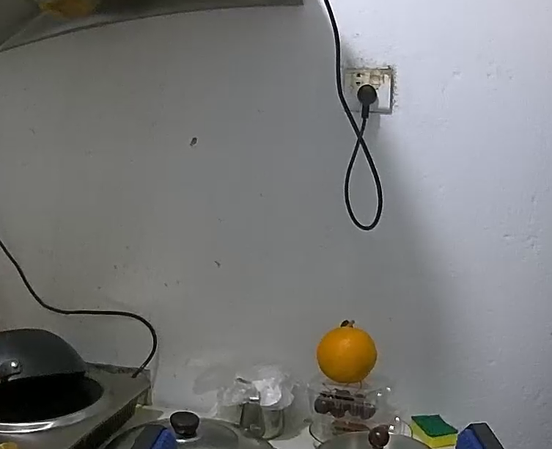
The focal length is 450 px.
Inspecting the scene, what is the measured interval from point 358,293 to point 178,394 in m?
0.420

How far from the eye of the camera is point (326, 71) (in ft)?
2.759

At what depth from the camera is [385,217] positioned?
2.655 feet

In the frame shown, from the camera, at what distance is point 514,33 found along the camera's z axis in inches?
30.61

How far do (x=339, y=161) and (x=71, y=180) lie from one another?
0.575m

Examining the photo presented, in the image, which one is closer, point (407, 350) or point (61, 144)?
point (407, 350)

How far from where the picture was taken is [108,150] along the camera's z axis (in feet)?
3.003

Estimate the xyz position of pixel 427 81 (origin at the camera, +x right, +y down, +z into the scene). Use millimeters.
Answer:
(281, -283, 806)

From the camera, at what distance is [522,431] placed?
737mm

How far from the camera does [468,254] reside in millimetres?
779

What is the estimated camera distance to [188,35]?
2.939ft

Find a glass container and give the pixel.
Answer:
[349, 407]

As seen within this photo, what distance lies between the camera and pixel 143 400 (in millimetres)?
859

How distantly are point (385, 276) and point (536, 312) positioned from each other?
0.309 m

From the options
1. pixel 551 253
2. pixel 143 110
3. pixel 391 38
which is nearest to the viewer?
pixel 551 253

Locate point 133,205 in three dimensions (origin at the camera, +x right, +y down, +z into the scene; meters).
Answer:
(-0.292, -0.045, 0.898)

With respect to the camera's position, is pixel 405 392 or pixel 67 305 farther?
pixel 67 305

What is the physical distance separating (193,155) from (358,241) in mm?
358
